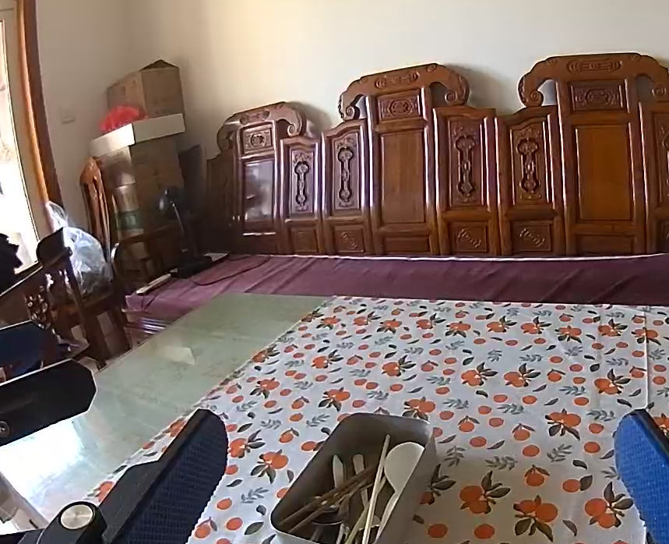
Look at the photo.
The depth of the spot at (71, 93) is 214 cm.
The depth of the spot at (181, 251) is 216 cm.
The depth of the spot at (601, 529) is 37 cm.
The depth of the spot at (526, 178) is 146 cm.
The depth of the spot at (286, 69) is 194 cm.
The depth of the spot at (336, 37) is 177 cm.
